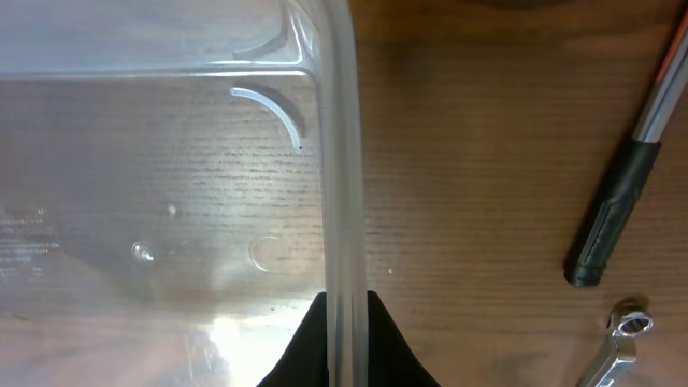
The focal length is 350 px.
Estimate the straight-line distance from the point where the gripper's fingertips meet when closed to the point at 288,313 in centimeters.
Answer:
12.0

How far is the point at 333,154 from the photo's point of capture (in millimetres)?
156

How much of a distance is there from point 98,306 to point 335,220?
0.152 meters

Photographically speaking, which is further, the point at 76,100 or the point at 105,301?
the point at 105,301

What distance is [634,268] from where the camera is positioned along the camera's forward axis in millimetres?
189

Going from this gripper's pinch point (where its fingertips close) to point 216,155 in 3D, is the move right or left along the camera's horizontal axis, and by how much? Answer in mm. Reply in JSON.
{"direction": "left", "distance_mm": 56}

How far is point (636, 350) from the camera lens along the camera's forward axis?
22.1cm

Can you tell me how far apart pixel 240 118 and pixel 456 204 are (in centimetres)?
10.9

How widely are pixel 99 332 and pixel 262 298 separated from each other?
0.107 meters

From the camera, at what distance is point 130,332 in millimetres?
211

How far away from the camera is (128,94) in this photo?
0.480 ft

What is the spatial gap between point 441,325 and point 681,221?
13.4 cm

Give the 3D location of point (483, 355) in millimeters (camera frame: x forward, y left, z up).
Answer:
(223, -92, -105)

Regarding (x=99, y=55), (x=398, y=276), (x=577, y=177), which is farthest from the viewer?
(x=398, y=276)

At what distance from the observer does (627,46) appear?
13.8cm

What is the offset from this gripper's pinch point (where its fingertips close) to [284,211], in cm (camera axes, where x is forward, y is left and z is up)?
(7.7, 2.8, 2.5)

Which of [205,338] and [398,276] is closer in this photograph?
[398,276]

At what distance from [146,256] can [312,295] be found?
91 mm

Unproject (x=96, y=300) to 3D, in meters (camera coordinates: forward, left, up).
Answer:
(0.199, 0.141, -0.062)

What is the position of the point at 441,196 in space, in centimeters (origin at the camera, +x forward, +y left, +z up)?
(16.9, -4.9, -0.2)

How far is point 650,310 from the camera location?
0.669 feet

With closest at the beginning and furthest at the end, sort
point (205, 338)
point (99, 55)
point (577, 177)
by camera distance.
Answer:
point (99, 55)
point (577, 177)
point (205, 338)

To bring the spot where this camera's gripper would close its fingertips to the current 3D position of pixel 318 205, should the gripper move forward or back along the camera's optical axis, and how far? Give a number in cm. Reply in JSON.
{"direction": "forward", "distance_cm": 7.5}

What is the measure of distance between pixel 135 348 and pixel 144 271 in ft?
0.218

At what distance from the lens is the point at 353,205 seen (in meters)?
0.167

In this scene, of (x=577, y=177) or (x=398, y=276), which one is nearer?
(x=577, y=177)

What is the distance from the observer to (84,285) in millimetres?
194
